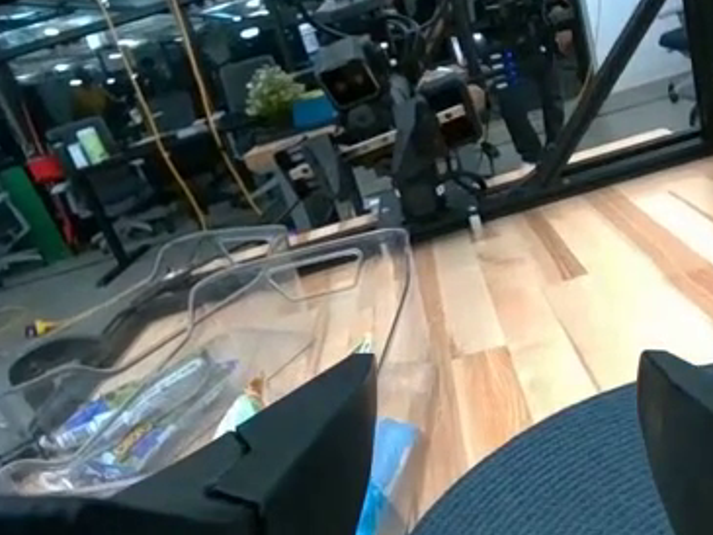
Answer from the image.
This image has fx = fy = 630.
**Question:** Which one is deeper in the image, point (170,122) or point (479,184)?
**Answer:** point (170,122)

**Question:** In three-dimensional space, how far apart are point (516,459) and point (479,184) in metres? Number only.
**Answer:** 0.447

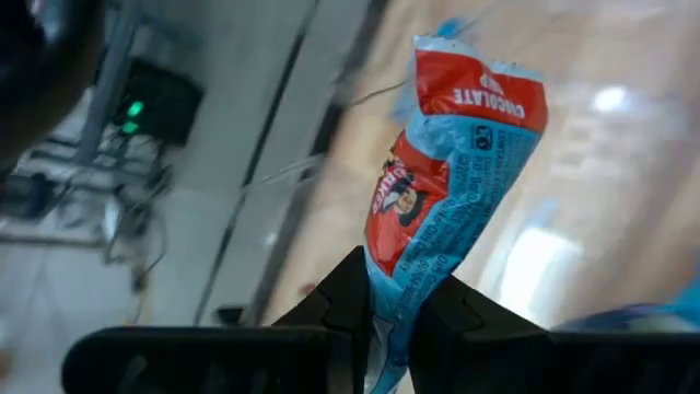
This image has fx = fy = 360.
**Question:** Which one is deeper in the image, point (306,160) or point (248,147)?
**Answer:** point (248,147)

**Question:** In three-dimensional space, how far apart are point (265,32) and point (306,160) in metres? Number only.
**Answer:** 1.949

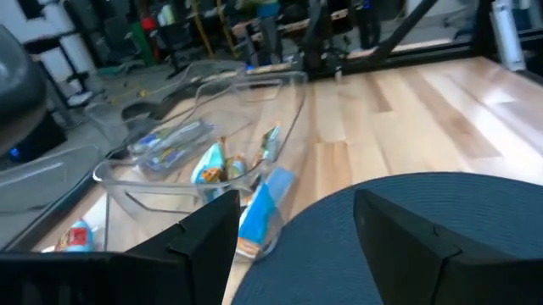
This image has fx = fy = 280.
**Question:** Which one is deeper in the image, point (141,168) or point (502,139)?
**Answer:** point (141,168)

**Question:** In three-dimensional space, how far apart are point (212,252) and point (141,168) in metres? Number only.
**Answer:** 0.421

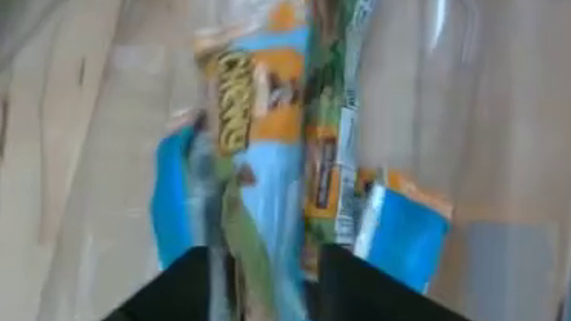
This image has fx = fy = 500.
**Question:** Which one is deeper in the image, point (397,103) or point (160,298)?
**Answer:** point (397,103)

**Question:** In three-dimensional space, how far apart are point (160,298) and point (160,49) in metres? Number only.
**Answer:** 0.155

